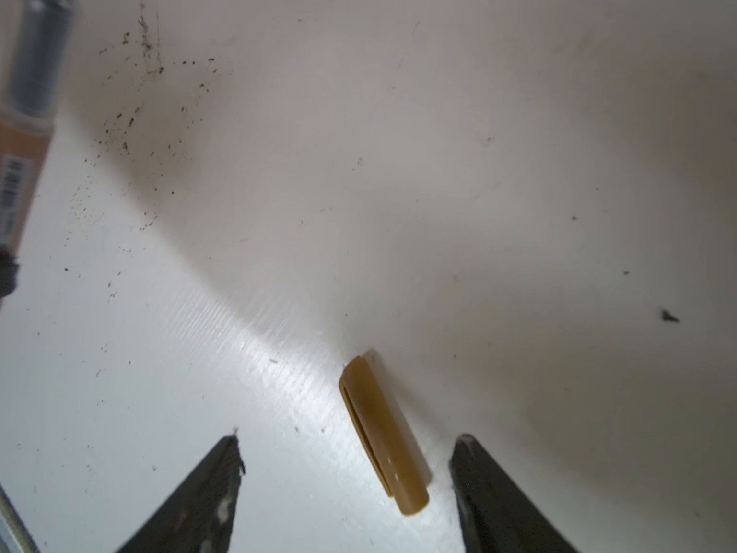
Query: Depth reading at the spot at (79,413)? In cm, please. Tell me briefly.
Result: Depth: 17.5cm.
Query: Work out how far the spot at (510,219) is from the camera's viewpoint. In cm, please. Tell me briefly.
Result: 13.4cm.
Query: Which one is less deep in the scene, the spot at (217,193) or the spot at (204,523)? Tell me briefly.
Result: The spot at (204,523), it seems.
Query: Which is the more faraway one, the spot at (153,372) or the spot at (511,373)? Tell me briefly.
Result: The spot at (153,372) sits farther back.
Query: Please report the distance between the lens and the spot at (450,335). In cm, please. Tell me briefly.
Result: That's 13.7cm.
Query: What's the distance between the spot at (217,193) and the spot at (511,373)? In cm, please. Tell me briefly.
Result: I'd say 15.8cm.
